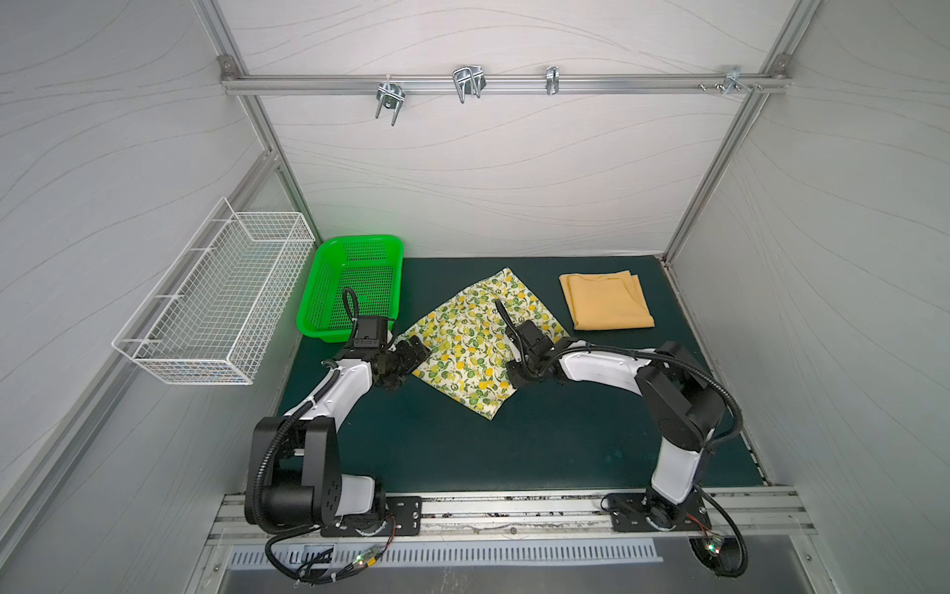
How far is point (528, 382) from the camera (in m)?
0.873
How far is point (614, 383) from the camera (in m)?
0.585
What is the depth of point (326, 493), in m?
0.428
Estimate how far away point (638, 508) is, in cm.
75.9
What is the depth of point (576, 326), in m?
1.052
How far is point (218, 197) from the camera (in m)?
0.741
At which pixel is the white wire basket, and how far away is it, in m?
(208, 319), 0.690 m
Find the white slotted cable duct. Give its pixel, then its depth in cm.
(393, 551), 71.5 cm
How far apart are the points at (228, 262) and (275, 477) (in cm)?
51.2
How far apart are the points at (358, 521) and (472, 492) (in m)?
0.235
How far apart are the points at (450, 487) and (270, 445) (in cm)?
48.0
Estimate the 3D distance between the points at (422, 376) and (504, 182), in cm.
59.3
